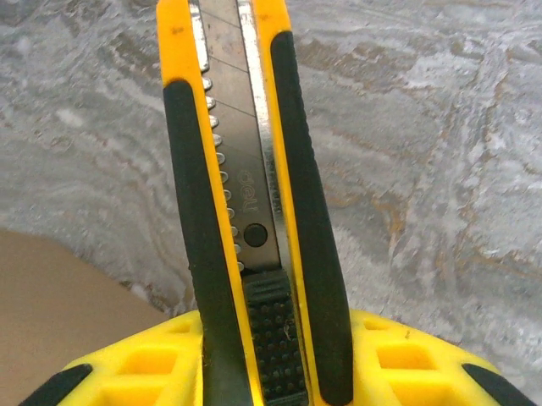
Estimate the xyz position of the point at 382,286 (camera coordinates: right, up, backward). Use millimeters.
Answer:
(75, -57, -225)

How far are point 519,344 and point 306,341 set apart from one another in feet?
0.67

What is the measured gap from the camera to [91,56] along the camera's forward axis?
0.32 meters

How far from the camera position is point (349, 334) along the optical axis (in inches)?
2.90

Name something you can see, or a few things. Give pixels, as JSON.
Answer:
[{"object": "express box", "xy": [51, 314]}]

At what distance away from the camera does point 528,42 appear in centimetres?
25.2

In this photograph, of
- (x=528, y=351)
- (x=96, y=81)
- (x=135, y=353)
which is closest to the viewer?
(x=135, y=353)

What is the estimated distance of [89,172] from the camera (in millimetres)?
284

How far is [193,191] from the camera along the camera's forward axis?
7.1cm

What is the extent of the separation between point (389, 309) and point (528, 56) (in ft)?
0.72

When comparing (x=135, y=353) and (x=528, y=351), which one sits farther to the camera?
(x=528, y=351)

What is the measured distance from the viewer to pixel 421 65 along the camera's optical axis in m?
0.26

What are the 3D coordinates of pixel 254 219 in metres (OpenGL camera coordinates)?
(-0.004, -0.004, -0.081)

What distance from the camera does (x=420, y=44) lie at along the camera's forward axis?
266 mm

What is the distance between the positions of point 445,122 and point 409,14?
0.335 ft

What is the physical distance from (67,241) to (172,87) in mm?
255

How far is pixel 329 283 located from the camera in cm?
7.3
